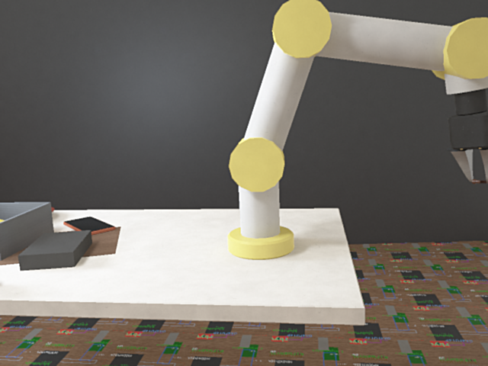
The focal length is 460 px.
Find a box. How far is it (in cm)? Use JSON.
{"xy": [56, 251], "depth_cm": 88.1}
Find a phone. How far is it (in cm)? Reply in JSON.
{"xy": [89, 225], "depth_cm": 114.9}
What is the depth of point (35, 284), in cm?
80.2
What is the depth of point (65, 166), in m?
3.51
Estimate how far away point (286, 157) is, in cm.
344.3
